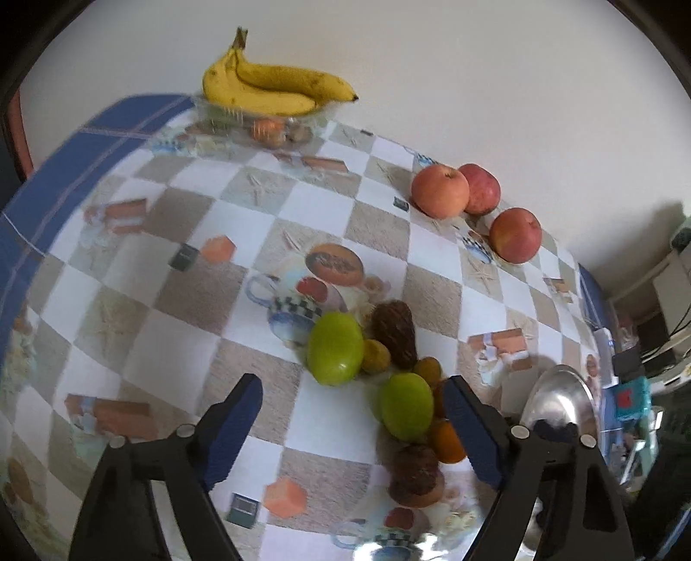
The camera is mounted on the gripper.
Point (x=236, y=434) has a depth from the camera of 80 mm.
Looking through the camera, point (x=561, y=403) is about 249 mm away.
Point (x=314, y=521) has a depth from the camera of 137 mm.
Seen from the camera, point (x=360, y=411) lies at a depth of 186 mm.
Depth-wise, of point (x=239, y=188) and point (x=353, y=86), the nearer is point (x=239, y=188).
From the viewpoint of this photo, point (x=258, y=166) is 257 mm away.
The segment joining point (x=314, y=521) and point (x=236, y=434) has a length of 120 mm.
The estimated distance from point (x=239, y=188) to point (x=258, y=166) is 43 mm.
